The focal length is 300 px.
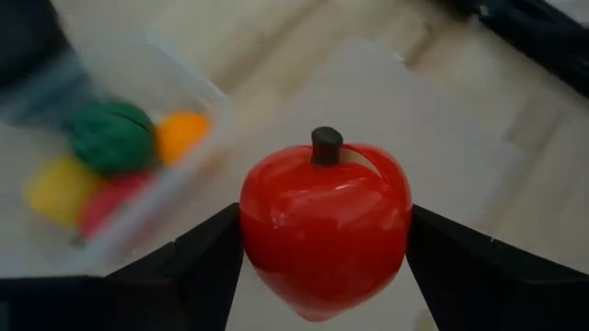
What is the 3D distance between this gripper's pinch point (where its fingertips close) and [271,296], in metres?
0.18

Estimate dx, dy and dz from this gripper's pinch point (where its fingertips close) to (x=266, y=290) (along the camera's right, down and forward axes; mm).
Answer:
(-37, 88, 151)

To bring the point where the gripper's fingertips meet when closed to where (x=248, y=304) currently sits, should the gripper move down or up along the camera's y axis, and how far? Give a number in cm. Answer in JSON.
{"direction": "down", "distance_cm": 9.9}

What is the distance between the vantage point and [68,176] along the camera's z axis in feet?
0.75

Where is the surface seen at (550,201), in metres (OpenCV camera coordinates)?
(0.277, 0.037, 0.321)

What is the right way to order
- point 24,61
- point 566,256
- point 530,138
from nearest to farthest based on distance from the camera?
1. point 24,61
2. point 566,256
3. point 530,138

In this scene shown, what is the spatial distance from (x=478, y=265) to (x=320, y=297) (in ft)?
0.13

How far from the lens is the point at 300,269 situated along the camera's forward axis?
0.260 feet

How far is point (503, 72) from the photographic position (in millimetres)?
372

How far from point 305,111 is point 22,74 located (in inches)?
9.11

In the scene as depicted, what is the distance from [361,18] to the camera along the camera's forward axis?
0.37 meters

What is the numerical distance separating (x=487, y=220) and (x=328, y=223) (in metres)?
0.30

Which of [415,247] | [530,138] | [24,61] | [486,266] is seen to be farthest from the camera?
[530,138]

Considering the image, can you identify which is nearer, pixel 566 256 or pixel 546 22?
pixel 566 256

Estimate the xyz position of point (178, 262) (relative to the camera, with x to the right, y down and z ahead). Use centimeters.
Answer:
(-2.5, 2.0, 6.4)

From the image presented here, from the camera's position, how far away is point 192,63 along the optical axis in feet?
1.07

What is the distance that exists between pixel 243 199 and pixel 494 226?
313mm

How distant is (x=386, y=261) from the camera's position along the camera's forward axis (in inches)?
3.21

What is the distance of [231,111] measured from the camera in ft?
1.02

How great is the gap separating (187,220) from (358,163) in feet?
0.74

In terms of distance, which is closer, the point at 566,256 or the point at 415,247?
the point at 415,247

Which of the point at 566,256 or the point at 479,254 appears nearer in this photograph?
the point at 479,254

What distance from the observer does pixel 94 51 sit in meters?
0.32

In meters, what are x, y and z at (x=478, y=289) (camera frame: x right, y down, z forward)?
(0.041, 0.028, 0.067)

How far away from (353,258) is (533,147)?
0.37 metres

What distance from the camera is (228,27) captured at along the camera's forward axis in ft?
1.14

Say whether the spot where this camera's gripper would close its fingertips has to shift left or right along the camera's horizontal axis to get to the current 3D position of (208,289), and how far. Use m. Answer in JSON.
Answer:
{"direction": "left", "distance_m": 0.032}
